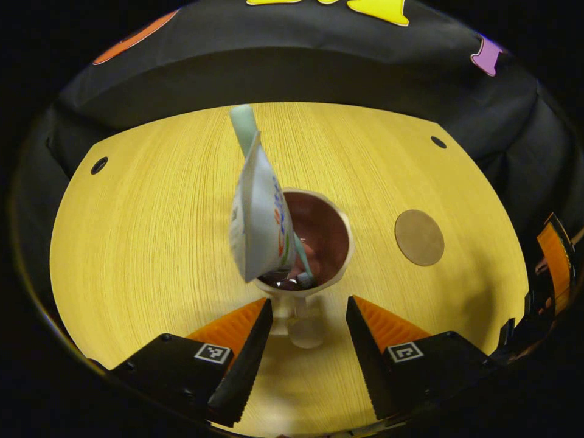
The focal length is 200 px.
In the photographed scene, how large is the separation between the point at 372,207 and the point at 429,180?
0.188m

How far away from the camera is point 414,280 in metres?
0.232

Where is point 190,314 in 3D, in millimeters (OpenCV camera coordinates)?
(-136, 137, 196)

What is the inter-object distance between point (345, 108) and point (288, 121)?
7.00 inches

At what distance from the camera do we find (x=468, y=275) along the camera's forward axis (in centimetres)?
23.4

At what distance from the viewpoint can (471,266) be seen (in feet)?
0.792

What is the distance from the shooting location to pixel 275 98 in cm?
38.7

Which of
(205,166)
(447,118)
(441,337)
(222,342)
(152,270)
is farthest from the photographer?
(447,118)

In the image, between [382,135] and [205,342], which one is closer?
[205,342]

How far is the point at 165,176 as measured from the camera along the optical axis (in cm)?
29.6

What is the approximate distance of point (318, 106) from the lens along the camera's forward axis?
409 millimetres

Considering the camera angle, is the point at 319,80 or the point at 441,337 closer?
the point at 441,337

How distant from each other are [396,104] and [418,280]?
0.543 m

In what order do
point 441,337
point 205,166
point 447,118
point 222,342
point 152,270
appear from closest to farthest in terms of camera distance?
point 441,337 → point 222,342 → point 152,270 → point 205,166 → point 447,118

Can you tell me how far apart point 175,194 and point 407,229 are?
389 mm

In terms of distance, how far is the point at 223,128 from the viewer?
13.94 inches

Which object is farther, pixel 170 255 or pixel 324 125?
pixel 324 125

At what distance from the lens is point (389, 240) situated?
0.262 m

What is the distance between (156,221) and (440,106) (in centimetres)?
83.1

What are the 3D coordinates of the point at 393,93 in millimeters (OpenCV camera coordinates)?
(271, -404, 373)

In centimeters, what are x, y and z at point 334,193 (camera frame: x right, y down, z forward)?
(6.7, -4.6, 29.3)

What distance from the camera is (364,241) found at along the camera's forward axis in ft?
0.851

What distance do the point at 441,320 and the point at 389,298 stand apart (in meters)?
0.125
